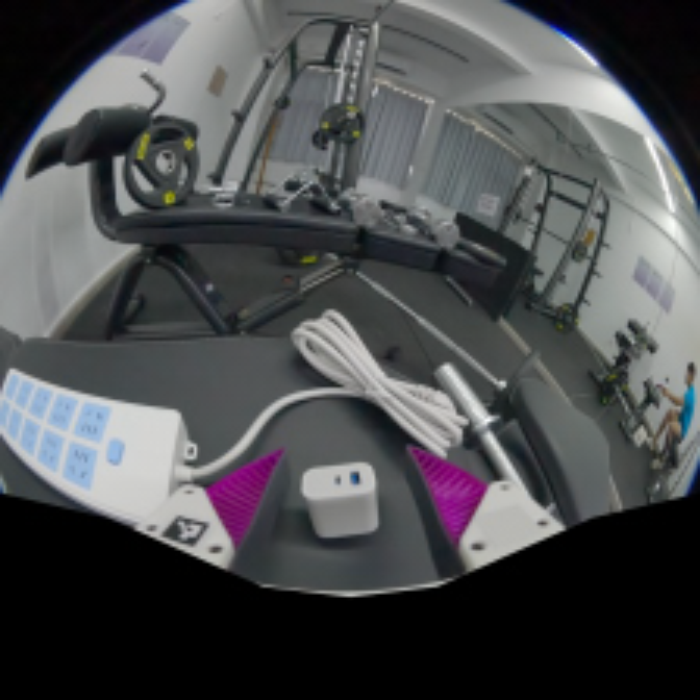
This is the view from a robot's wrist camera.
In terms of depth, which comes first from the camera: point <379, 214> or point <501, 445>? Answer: point <501, 445>
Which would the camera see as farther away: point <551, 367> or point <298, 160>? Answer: The more distant is point <298, 160>.
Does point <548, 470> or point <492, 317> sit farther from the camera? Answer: Point <492, 317> is deeper.
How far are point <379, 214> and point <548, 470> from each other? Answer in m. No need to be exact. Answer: Best guess: 0.7 meters.
